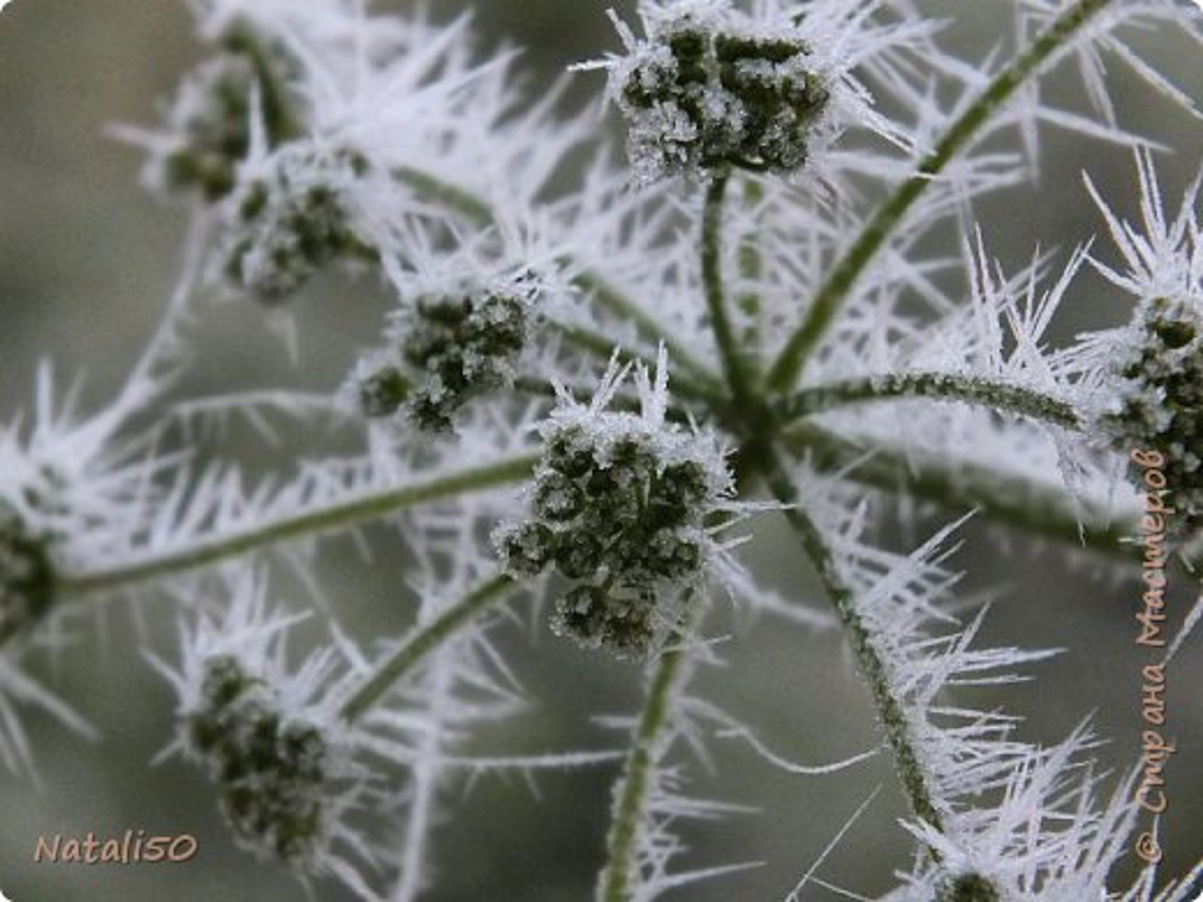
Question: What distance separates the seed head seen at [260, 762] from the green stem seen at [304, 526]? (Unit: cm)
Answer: 1.6 cm.

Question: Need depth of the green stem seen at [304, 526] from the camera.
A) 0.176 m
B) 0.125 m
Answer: A)

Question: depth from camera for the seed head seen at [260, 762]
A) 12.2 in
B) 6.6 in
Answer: B)

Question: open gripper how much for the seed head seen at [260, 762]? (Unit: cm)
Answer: 0.7 cm.

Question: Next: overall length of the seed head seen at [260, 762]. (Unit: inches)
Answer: 0.5 in.

